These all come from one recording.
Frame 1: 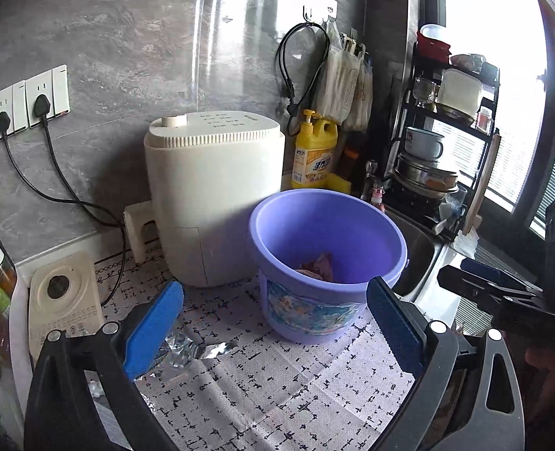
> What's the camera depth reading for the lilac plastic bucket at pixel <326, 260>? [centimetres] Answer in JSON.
{"estimate_cm": 36.5}
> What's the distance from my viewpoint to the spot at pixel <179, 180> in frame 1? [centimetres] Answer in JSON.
{"estimate_cm": 25.1}
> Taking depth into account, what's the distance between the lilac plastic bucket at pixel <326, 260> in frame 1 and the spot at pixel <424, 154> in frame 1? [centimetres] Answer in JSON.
{"estimate_cm": 51.8}
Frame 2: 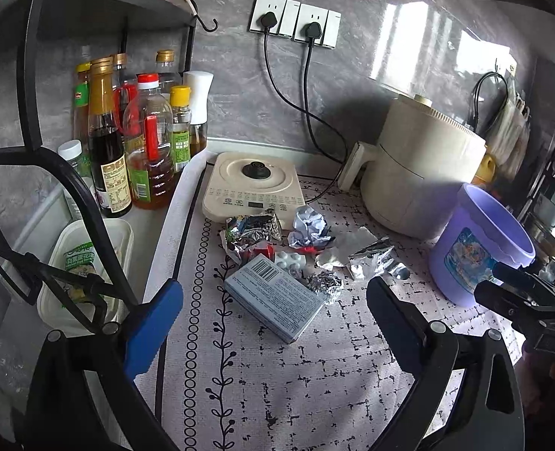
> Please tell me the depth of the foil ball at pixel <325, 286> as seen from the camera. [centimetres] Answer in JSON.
{"estimate_cm": 26.4}
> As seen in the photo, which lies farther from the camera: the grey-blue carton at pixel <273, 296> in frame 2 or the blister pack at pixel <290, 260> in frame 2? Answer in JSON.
{"estimate": "blister pack"}
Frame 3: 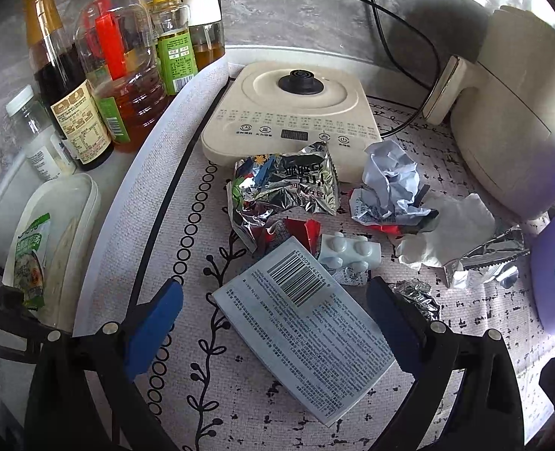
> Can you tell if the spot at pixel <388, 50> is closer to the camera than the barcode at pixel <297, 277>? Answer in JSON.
{"estimate": false}
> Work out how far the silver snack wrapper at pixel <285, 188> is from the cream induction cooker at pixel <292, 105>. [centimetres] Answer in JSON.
{"estimate_cm": 12.7}
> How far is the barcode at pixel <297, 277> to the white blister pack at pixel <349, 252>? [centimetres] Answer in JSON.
{"estimate_cm": 3.6}
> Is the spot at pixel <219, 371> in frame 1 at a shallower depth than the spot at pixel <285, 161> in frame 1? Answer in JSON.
{"estimate": true}
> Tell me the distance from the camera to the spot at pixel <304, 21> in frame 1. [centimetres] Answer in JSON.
{"estimate_cm": 43.0}
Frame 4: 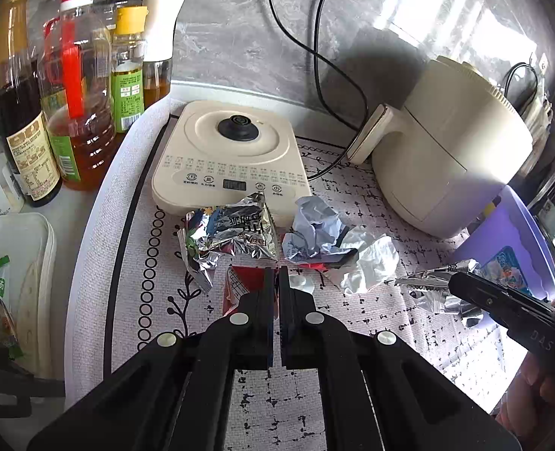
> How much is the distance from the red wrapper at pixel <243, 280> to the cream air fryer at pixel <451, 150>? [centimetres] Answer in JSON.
{"estimate_cm": 28.9}
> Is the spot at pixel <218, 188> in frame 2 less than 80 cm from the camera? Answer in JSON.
{"estimate": true}
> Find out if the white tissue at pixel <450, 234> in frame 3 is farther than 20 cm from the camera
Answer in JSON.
{"estimate": false}
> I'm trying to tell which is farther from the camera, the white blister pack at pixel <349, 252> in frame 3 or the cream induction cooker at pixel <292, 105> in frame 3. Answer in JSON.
{"estimate": "cream induction cooker"}
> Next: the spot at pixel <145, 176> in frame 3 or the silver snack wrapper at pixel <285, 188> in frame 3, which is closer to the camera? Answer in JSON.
{"estimate": "silver snack wrapper at pixel <285, 188> in frame 3"}
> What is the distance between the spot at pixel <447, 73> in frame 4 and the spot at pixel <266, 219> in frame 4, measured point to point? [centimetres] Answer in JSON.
{"estimate_cm": 31.3}
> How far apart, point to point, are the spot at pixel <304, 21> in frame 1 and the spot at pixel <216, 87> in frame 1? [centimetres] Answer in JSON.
{"estimate_cm": 31.9}
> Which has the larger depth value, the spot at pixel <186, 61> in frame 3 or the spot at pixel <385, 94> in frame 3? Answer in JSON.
{"estimate": "spot at pixel <385, 94> in frame 3"}
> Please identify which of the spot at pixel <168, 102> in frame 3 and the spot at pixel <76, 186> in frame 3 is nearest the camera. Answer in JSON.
{"estimate": "spot at pixel <76, 186> in frame 3"}
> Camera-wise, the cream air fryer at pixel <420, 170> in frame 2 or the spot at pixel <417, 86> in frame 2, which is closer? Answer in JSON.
{"estimate": "cream air fryer at pixel <420, 170> in frame 2"}
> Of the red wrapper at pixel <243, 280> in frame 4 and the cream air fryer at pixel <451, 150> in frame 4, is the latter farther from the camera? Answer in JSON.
{"estimate": true}
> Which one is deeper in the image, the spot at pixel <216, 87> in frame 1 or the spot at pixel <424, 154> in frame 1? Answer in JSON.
{"estimate": "spot at pixel <424, 154> in frame 1"}
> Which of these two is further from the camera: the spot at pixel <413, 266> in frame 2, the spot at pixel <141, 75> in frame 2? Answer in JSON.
{"estimate": "spot at pixel <413, 266> in frame 2"}
